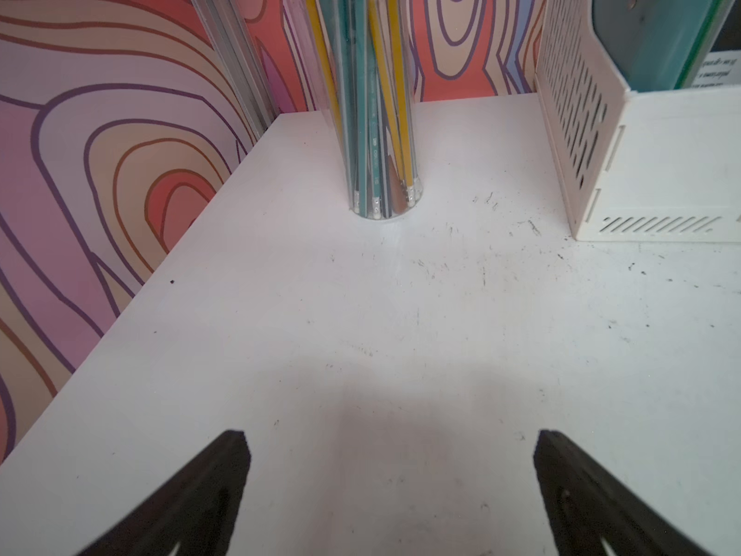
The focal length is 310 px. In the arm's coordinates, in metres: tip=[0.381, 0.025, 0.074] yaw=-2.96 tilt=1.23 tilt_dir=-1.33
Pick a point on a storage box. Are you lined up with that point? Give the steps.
Storage box: at (688, 165)
Going straight down, the gripper lands at: (409, 493)
Gap right in the image ≈ 0.160 m
Gap up in the image ≈ 0.122 m
Image right, in the arm's axes = (cos(yaw), sin(yaw)) = (cos(-2.96), sin(-2.96)) = (-0.984, -0.181)
Image up, in the arm's axes = (-sin(yaw), cos(yaw)) = (0.181, -0.984)
Move = gap right × image right + gap up × image up = 0.160 × (-0.984, -0.181) + 0.122 × (0.181, -0.984) = (-0.135, -0.149) m
Goal = tip + move = (0.381, 0.025) + (-0.135, -0.149) = (0.246, -0.124) m
Length of the move = √((-0.135)² + (-0.149)²) = 0.201 m
Lined up (within 0.02 m)? 0.201 ≥ 0.02, so no
